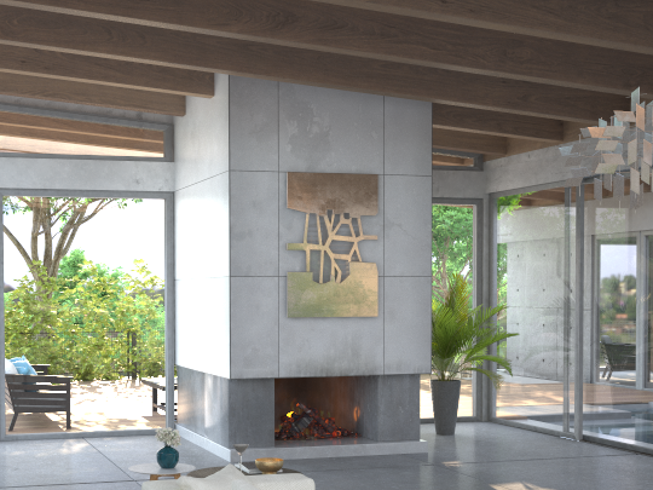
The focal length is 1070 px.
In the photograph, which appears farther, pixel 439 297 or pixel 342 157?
pixel 439 297

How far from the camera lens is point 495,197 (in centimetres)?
1311

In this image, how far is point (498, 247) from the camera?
1301 cm

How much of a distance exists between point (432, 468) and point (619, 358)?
261 cm

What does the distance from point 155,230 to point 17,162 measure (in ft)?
5.43

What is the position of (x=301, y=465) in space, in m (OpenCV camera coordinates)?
(-0.22, 1.99, 9.61)

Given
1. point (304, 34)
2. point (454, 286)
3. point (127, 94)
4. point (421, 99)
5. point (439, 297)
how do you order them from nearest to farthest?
point (304, 34) < point (421, 99) < point (127, 94) < point (454, 286) < point (439, 297)

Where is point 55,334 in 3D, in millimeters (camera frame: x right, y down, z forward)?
(-2914, 953, 11279)

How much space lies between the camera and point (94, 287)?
11.5 m

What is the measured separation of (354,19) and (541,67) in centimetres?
164

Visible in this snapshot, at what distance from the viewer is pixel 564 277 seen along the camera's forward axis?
11769 millimetres

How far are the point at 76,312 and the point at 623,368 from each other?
18.6 feet

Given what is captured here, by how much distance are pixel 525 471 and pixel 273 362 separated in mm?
2430

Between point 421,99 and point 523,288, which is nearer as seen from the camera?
point 421,99

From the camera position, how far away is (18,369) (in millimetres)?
11117

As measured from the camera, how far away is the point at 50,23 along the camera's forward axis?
28.5 feet

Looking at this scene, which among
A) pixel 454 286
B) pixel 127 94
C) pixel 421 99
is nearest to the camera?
pixel 421 99

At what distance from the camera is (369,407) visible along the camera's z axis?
10.6 m

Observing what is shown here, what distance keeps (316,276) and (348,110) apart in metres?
1.60

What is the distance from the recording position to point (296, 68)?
948 centimetres

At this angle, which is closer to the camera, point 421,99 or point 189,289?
point 421,99

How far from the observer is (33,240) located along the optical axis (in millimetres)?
11245

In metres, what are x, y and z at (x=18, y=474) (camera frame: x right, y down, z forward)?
(-2.64, 1.97, 8.90)
